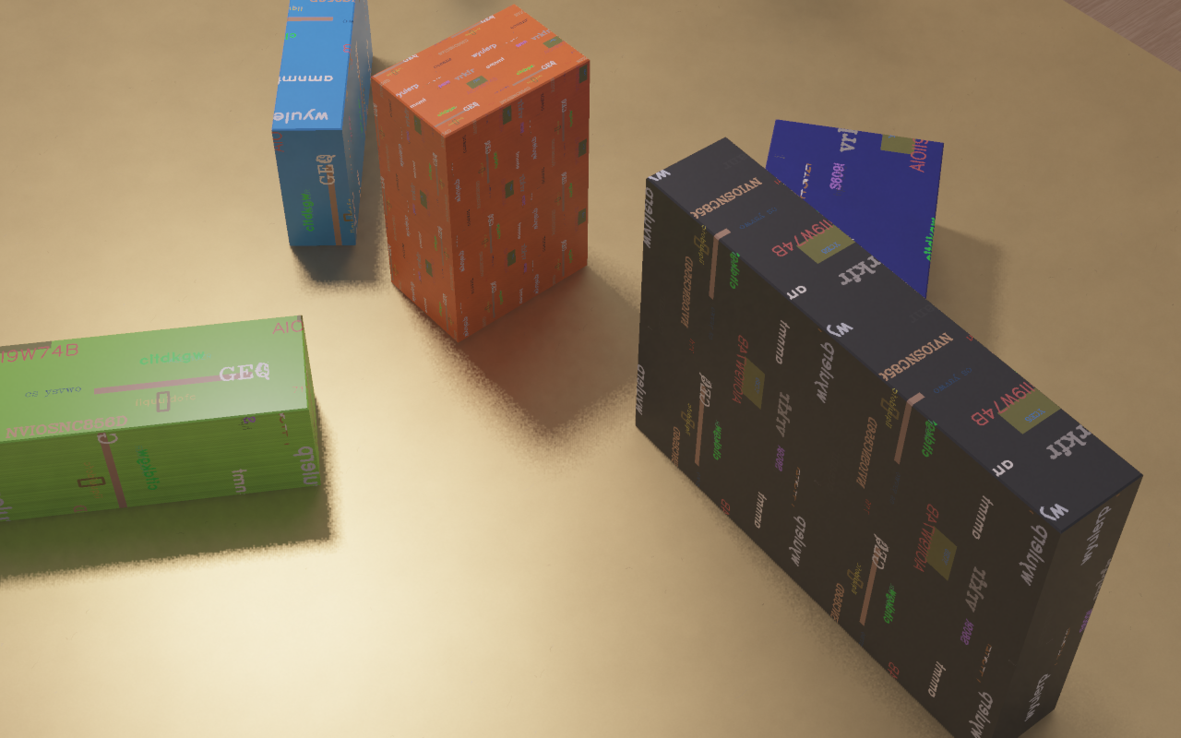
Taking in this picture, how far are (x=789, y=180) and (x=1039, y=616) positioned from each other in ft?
1.156

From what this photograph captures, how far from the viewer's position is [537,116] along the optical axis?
97.6 cm

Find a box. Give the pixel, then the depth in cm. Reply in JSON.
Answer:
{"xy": [872, 445], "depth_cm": 81.9}

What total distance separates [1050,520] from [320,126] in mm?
494

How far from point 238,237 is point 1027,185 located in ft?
1.614

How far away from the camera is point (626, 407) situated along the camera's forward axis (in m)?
1.020

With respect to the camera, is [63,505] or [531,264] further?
[531,264]

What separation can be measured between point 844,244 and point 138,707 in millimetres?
407

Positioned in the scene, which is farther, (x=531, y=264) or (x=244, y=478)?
(x=531, y=264)

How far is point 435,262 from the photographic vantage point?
1019 mm

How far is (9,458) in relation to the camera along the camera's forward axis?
36.44 inches

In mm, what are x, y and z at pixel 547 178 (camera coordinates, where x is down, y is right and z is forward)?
(-106, -24, 1015)

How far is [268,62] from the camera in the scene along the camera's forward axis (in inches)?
48.04

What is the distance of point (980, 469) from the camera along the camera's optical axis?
2.490ft

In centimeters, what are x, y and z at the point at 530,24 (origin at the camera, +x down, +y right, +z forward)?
(-18.9, -3.3, 99.7)

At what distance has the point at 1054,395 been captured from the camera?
1030mm

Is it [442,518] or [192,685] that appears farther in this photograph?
[442,518]

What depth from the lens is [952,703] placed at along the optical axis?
0.868 metres
